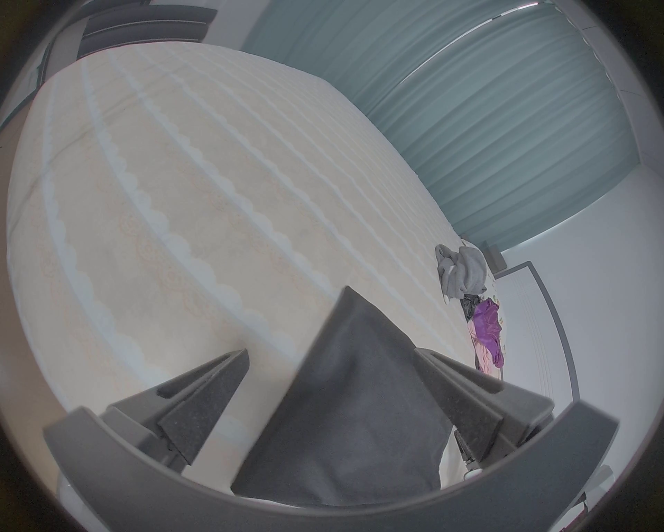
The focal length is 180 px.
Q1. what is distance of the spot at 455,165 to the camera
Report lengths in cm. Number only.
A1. 113.0

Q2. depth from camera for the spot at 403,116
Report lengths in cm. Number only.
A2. 106.6

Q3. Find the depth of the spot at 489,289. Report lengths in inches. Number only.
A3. 29.7

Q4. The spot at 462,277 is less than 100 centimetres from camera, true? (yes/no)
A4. yes

